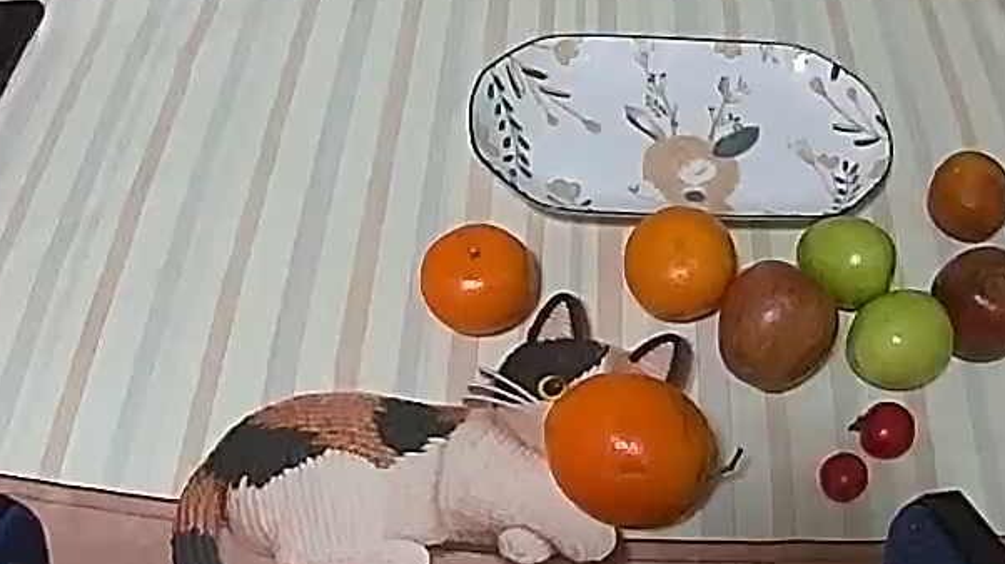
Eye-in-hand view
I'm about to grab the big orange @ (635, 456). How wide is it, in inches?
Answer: 3.3 in
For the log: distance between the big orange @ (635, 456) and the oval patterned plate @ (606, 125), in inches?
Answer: 9.9 in
